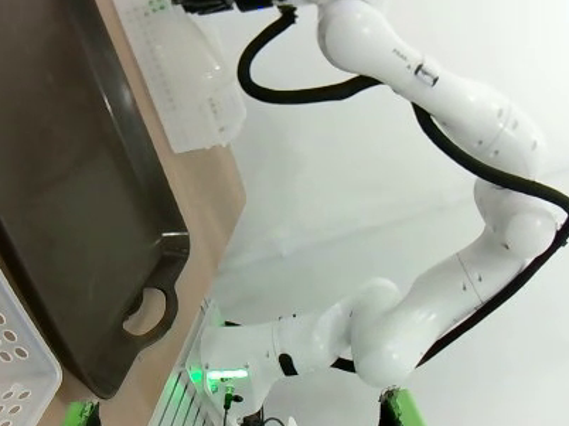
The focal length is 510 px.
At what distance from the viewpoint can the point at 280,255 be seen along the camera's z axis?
173.8 centimetres

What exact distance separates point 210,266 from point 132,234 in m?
0.21

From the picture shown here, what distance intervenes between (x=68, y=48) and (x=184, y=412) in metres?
0.66

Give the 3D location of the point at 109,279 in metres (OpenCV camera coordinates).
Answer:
(-0.162, 0.061, 0.455)

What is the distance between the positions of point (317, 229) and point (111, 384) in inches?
52.46

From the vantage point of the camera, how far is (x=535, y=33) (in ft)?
4.09

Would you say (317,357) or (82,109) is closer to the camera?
(82,109)

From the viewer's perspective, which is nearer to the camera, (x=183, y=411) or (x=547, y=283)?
(x=183, y=411)

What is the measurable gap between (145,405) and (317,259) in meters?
1.29

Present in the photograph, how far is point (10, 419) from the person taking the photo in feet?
0.71

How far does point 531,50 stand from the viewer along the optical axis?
1.27 metres

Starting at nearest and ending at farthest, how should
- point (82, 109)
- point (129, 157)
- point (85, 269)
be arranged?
point (85, 269)
point (82, 109)
point (129, 157)

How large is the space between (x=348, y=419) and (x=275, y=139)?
43.06 inches

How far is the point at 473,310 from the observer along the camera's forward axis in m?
0.85

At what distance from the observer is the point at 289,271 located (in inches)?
69.24

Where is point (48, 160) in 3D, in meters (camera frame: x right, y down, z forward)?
(-0.200, -0.048, 0.405)

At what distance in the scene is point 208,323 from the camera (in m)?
1.03

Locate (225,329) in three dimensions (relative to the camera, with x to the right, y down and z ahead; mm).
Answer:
(-117, 234, 1014)

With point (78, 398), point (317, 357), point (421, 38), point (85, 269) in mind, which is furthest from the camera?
point (421, 38)

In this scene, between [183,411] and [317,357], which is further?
[317,357]

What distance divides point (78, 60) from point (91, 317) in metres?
0.27

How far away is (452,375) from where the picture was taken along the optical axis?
1.70m

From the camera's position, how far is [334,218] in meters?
1.65
